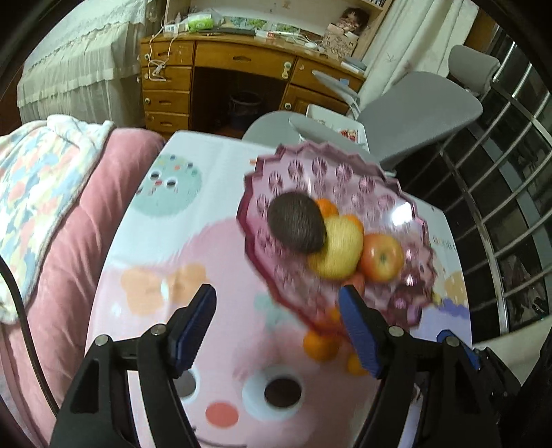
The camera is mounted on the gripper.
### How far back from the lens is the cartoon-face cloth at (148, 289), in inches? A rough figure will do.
It's about 8 in away.

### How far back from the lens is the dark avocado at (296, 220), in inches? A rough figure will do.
It's about 8 in away.

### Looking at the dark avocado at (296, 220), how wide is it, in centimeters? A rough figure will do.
Close to 5 cm.

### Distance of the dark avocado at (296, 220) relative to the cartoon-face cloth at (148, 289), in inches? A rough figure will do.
I get 7 in.

